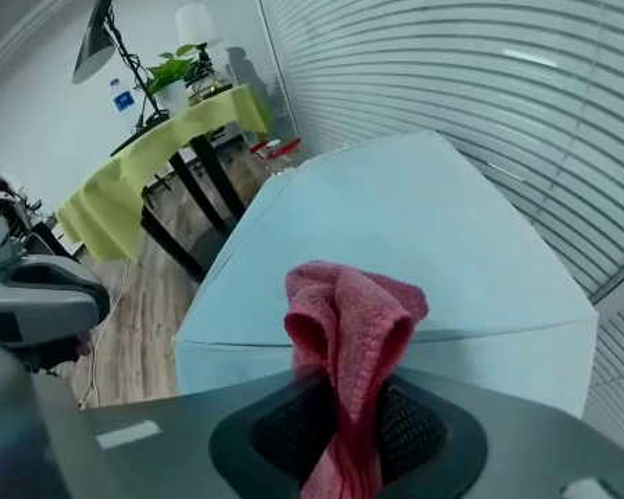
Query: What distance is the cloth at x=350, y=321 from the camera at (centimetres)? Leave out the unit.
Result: 8.3
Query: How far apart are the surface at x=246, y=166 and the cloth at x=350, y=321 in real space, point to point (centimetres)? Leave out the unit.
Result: 246.8
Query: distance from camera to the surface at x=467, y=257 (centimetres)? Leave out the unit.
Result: 12.7
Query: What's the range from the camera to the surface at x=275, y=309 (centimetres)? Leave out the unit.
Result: 19.7
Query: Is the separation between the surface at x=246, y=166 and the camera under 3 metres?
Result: yes
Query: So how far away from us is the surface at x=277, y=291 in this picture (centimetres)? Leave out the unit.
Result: 20.7
